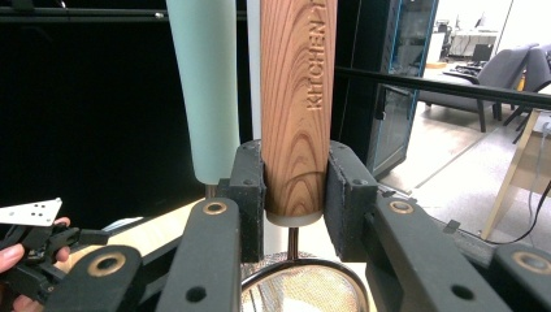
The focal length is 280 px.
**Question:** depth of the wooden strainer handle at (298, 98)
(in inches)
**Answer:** The depth is 3 inches.

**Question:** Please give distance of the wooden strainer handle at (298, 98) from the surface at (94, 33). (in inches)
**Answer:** I'd say 44 inches.

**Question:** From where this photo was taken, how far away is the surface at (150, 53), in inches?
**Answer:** I'd say 42 inches.

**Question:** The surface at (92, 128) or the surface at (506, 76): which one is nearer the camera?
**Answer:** Pretty sure it's the surface at (92, 128).

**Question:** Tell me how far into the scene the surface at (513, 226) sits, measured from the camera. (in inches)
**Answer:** Close to 59 inches.

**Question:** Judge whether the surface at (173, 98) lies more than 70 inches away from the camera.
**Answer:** No

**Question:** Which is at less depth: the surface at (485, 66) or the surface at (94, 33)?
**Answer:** The surface at (94, 33), I think.

